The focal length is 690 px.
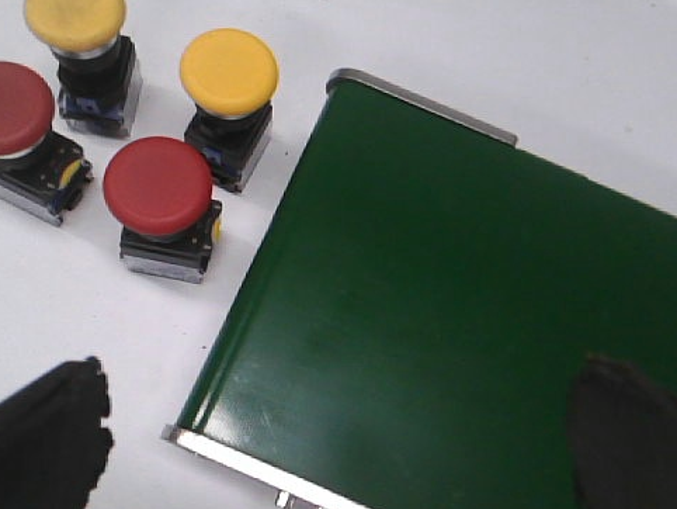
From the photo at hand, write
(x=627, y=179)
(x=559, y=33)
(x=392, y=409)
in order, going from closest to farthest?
(x=392, y=409)
(x=627, y=179)
(x=559, y=33)

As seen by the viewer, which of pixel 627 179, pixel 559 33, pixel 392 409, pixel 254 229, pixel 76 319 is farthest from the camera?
pixel 559 33

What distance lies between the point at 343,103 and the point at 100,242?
5.08 inches

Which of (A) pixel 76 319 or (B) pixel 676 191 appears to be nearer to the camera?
(A) pixel 76 319

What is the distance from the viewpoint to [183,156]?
253 mm

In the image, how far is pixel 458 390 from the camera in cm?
24.7

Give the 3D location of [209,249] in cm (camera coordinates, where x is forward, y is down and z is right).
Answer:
(28.3, -0.2, -5.3)

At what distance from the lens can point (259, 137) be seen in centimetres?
31.1

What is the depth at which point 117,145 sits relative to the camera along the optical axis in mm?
332

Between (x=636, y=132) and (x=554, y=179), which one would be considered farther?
(x=636, y=132)

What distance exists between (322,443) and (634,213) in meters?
0.16

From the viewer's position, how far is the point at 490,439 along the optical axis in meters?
0.24

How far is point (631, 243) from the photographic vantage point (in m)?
0.28

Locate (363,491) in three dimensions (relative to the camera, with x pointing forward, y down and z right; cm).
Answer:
(23.0, 7.9, 0.8)

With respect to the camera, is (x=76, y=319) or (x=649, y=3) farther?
(x=649, y=3)

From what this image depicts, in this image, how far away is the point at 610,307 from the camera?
267 millimetres

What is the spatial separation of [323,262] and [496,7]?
0.729 ft

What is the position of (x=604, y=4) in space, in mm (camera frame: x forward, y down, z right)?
(407, -147, 157)

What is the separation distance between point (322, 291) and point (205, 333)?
0.08 meters

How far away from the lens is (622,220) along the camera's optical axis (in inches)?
11.00

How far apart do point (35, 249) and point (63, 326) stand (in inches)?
1.51

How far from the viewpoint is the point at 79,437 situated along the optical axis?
0.326 feet

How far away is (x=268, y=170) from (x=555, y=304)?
15.1 cm
